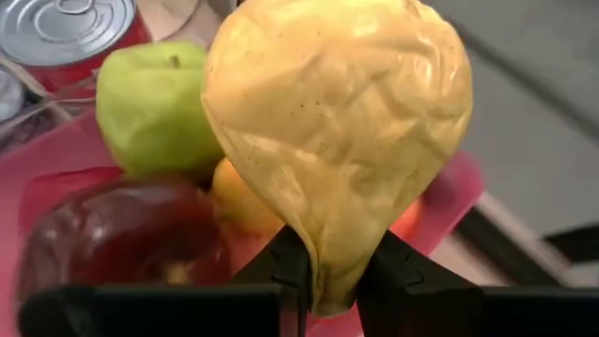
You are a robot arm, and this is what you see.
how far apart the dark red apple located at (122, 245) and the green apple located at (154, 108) 2.6 inches
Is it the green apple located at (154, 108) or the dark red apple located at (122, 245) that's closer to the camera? the dark red apple
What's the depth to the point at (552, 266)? 8.4 inches
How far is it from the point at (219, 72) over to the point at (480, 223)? 8.7 inches
